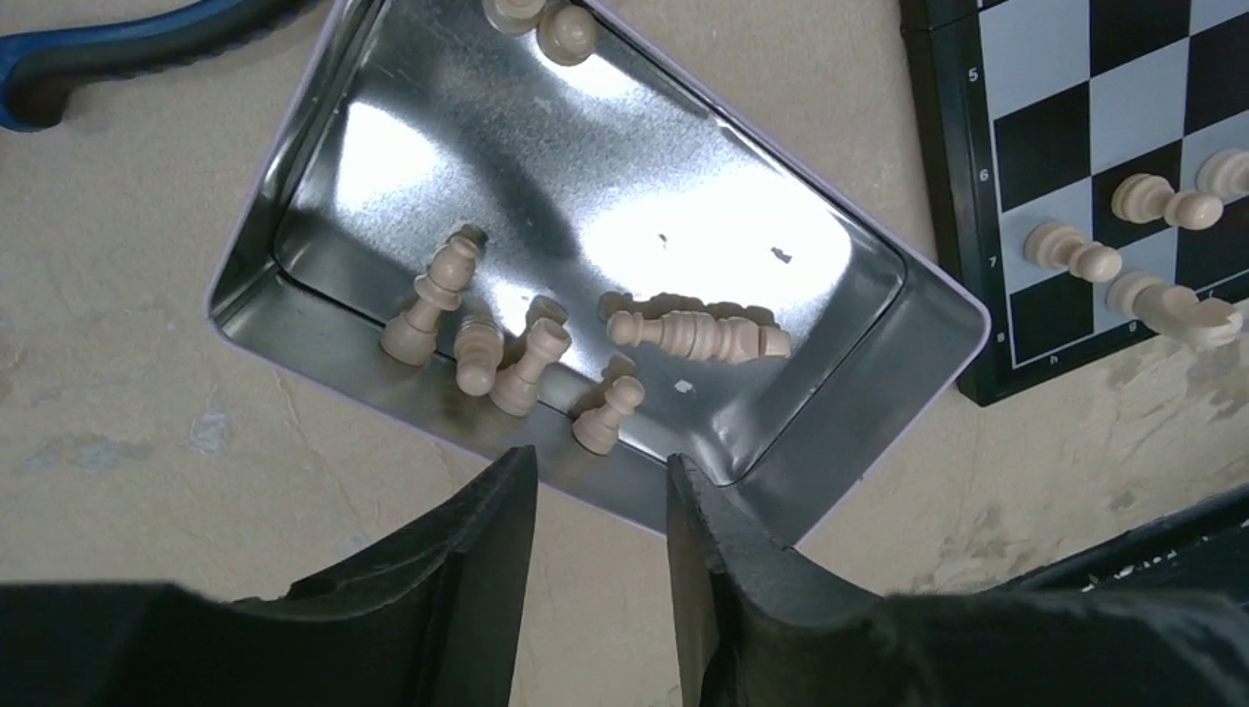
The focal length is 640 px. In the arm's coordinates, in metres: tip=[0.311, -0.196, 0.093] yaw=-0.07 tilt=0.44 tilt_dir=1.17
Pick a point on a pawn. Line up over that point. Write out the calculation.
Pawn: at (607, 417)
Where the gripper would land: (575, 333)
Offset right in the image: about 0.010 m
Offset up in the image: about -0.028 m
Image right, in the arm's axes = (cos(yaw), sin(yaw)) = (cos(-0.07), sin(-0.07)) = (0.998, -0.070)
Image up, in the arm's axes = (-sin(yaw), cos(yaw)) = (0.070, 0.998)
Move = offset right * image right + offset up * image up = 0.010 * (0.998, -0.070) + (-0.028) * (0.070, 0.998) = (0.008, -0.029) m
New position = tip + move = (0.311, -0.196) + (0.008, -0.029) = (0.319, -0.225) m
Length of the move = sqrt(0.008^2 + (-0.029)^2) = 0.030 m
Lined up before moving (within 0.02 m)? 0.030 >= 0.02, so no
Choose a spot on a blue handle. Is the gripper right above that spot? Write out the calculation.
Blue handle: at (118, 44)
Where the gripper would land: (575, 333)
Offset right in the image: about -0.106 m
Offset up in the image: about 0.088 m
Image right, in the arm's axes = (cos(yaw), sin(yaw)) = (cos(-0.07), sin(-0.07)) = (0.998, -0.070)
Image up, in the arm's axes = (-sin(yaw), cos(yaw)) = (0.070, 0.998)
Move = offset right * image right + offset up * image up = -0.106 * (0.998, -0.070) + 0.088 * (0.070, 0.998) = (-0.100, 0.095) m
New position = tip + move = (0.311, -0.196) + (-0.100, 0.095) = (0.211, -0.101) m
Length of the move = sqrt((-0.100)^2 + 0.095^2) = 0.138 m
Lined up (within 0.02 m)? 0.138 >= 0.02, so no
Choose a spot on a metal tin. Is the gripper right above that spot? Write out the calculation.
Metal tin: at (884, 315)
Where the gripper would land: (575, 333)
Offset right in the image: about 0.113 m
Offset up in the image: about 0.002 m
Image right, in the arm's axes = (cos(yaw), sin(yaw)) = (cos(-0.07), sin(-0.07)) = (0.998, -0.070)
Image up, in the arm's axes = (-sin(yaw), cos(yaw)) = (0.070, 0.998)
Move = offset right * image right + offset up * image up = 0.113 * (0.998, -0.070) + 0.002 * (0.070, 0.998) = (0.113, -0.006) m
New position = tip + move = (0.311, -0.196) + (0.113, -0.006) = (0.424, -0.202) m
Length of the move = sqrt(0.113^2 + (-0.006)^2) = 0.113 m
Lined up (within 0.02 m)? 0.113 >= 0.02, so no
